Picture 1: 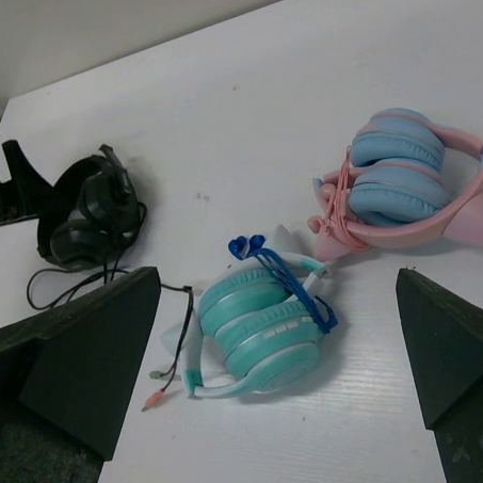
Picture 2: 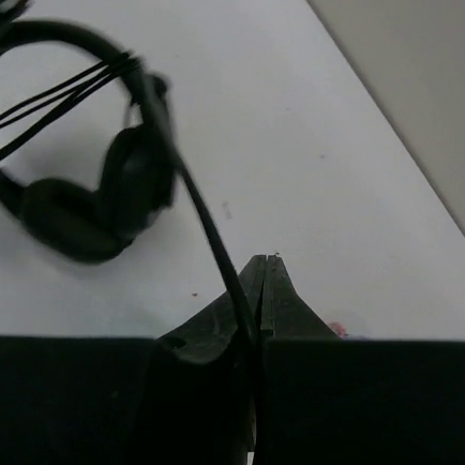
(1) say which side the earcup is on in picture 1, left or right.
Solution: left
